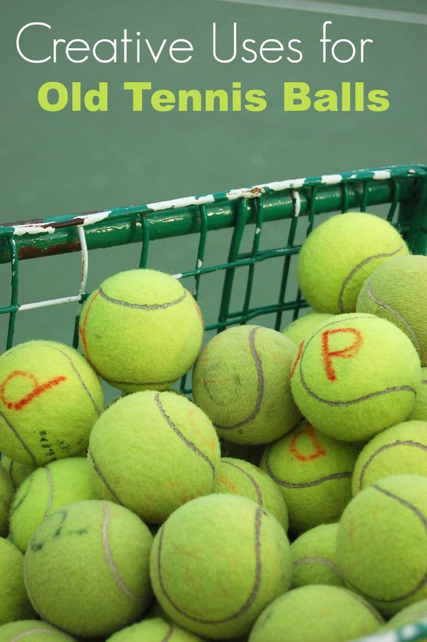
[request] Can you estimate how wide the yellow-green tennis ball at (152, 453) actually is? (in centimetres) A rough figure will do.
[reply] About 7 cm.
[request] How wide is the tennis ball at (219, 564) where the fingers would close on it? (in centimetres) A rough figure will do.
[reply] Approximately 6 cm.
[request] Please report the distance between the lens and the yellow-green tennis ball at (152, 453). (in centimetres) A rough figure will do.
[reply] Roughly 55 cm.
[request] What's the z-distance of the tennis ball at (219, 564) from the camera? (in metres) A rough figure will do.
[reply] It's 0.49 m away.
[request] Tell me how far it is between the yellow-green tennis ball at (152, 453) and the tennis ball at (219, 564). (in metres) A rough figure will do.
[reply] Just about 0.08 m.
